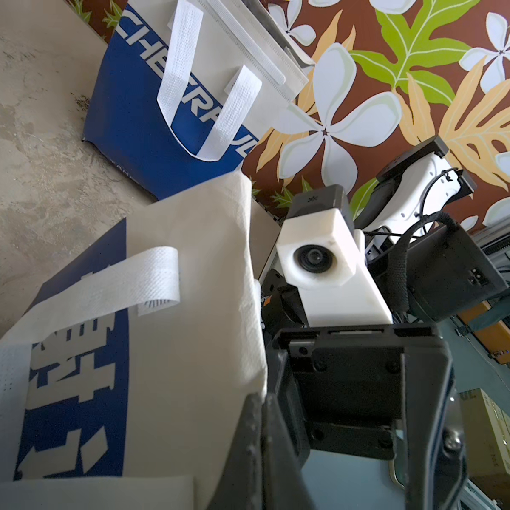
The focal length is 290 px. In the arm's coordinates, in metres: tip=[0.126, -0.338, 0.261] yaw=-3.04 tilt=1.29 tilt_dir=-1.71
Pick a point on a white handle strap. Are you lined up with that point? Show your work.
White handle strap: pixel (228, 126)
Going straight down, the gripper lands at: (77, 481)
Gap right in the picture ≈ -0.001 m
Gap up in the picture ≈ 0.284 m
Picture right, in the arm's axes = (cos(yaw), sin(yaw)) = (cos(-3.04), sin(-3.04)) = (-0.995, -0.101)
Picture up, in the arm's axes = (-sin(yaw), cos(yaw)) = (0.101, -0.995)
Move = gap right × picture right + gap up × picture up = -0.001 × (-0.995, -0.101) + 0.284 × (0.101, -0.995) = (0.030, -0.282) m
Target = tip + move = (0.126, -0.338) + (0.030, -0.282) = (0.156, -0.620) m
Distance to move = √(0.030² + (-0.282)²) = 0.284 m
Lined up (within 0.02 m)? 0.284 ≥ 0.02, so no
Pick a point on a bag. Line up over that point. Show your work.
Bag: pixel (160, 126)
Going straight down, the gripper lands at: (77, 481)
Gap right in the picture ≈ -0.060 m (measured in the arm's xy plane; from this camera angle, the point appears right of the landing spot)
Gap up in the picture ≈ 0.316 m
Picture right, in the arm's axes = (cos(yaw), sin(yaw)) = (cos(-3.04), sin(-3.04)) = (-0.995, -0.101)
Picture up, in the arm's axes = (-sin(yaw), cos(yaw)) = (0.101, -0.995)
Move = gap right × picture right + gap up × picture up = -0.060 × (-0.995, -0.101) + 0.316 × (0.101, -0.995) = (0.092, -0.308) m
Target = tip + move = (0.126, -0.338) + (0.092, -0.308) = (0.218, -0.646) m
Distance to move = √(0.092² + (-0.308)²) = 0.321 m
Lined up before moving (within 0.02 m)? 0.321 ≥ 0.02, so no
